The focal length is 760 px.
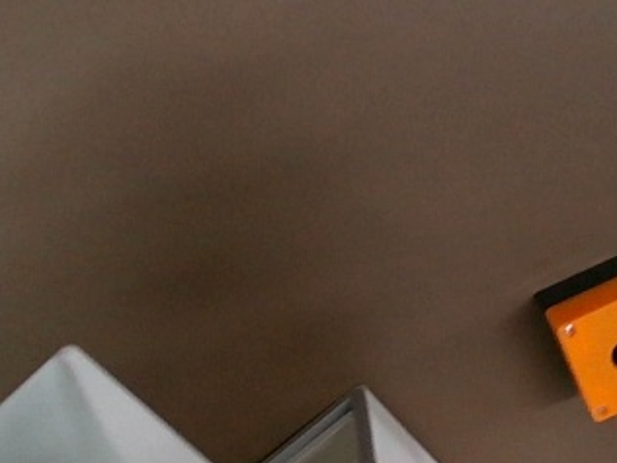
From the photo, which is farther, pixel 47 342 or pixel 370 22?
pixel 47 342

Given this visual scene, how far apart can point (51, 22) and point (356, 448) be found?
1.055 feet

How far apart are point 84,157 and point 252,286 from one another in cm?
13.6

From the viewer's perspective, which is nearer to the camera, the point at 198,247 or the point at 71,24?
the point at 71,24

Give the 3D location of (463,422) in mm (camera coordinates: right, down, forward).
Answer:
(117, 144, 552)

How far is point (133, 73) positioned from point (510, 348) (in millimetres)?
315

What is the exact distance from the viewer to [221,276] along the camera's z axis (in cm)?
52.9

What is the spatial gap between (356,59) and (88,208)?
0.657ft

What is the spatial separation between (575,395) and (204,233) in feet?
0.970

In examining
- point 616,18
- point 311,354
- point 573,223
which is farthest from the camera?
point 311,354

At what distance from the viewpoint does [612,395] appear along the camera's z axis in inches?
18.68

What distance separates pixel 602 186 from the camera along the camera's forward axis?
0.500 meters

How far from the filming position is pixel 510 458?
55.9 cm

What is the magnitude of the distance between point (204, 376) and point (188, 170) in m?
0.148

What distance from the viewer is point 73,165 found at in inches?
20.22

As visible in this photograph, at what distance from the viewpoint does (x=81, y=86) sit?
500 mm

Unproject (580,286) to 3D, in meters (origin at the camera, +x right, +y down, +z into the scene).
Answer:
(0.188, 0.038, 0.503)

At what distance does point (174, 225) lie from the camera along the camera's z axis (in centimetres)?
52.2

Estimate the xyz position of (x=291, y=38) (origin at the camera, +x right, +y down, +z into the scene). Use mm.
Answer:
(-9, -120, 486)

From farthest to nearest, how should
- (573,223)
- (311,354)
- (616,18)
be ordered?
(311,354)
(573,223)
(616,18)

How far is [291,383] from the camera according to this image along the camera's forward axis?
0.548 meters

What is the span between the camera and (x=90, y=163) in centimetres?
51.3

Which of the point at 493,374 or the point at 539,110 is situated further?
the point at 493,374
